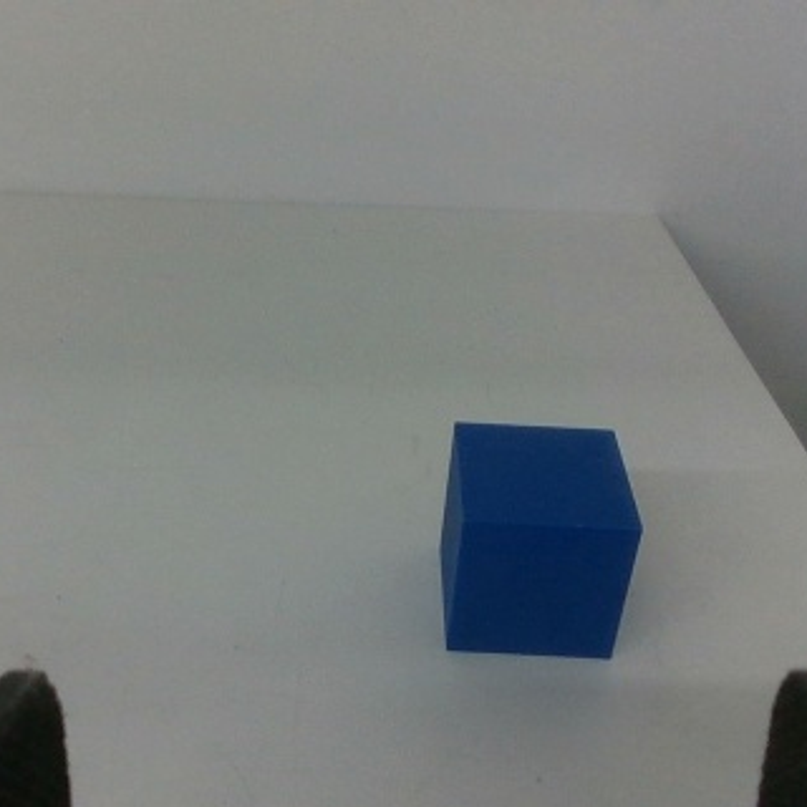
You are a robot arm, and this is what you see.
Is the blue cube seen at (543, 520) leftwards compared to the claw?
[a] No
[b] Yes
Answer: [a]
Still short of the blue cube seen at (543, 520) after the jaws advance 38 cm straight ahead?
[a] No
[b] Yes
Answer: [a]
